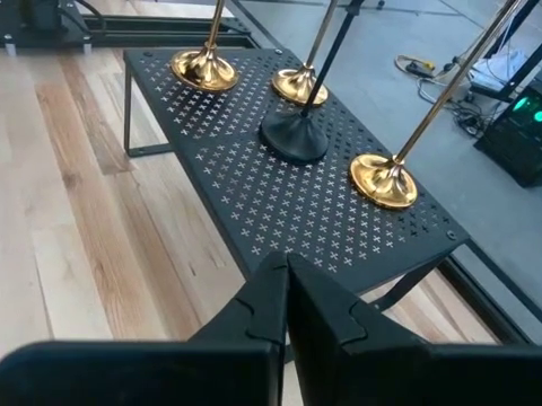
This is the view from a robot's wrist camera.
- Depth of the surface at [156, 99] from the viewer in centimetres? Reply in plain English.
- The camera sees the surface at [156, 99] at a depth of 32 cm.
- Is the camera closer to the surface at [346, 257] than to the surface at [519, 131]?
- Yes.
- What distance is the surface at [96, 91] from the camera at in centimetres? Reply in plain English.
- From where the picture was taken, the surface at [96, 91] is about 51 cm away.
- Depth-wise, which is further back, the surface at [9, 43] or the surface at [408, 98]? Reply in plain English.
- Ranking the surface at [9, 43] and the surface at [408, 98] by depth, the farther comes out as the surface at [408, 98].
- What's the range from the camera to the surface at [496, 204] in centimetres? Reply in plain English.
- The distance between the lens and the surface at [496, 204] is 228 cm.
